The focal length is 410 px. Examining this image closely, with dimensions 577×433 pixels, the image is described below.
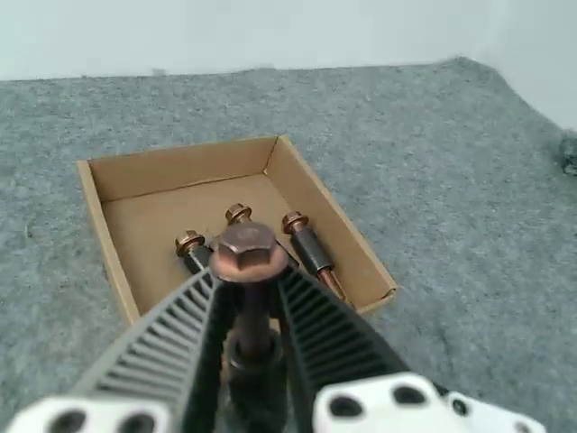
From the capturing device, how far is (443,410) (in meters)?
0.07

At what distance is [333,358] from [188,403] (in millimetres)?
31

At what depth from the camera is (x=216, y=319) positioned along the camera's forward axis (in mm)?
103

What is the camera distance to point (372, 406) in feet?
0.24

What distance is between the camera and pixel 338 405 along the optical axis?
0.244 feet

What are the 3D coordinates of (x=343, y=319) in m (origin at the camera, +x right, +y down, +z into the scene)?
(0.015, 0.025, 0.099)

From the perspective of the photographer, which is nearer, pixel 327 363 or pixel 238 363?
pixel 327 363

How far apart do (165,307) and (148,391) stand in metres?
0.03

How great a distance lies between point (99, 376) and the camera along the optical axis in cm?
8.2

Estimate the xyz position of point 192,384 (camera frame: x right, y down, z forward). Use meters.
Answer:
(-0.018, 0.034, 0.082)

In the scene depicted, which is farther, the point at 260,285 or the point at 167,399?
the point at 260,285

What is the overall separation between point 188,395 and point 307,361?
0.03m

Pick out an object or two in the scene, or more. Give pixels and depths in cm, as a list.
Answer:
- bolt (244,253): 11.3 cm

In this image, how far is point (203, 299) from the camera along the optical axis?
0.351 ft

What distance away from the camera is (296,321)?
101 mm

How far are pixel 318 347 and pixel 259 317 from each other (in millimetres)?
34

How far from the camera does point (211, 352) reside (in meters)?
0.10
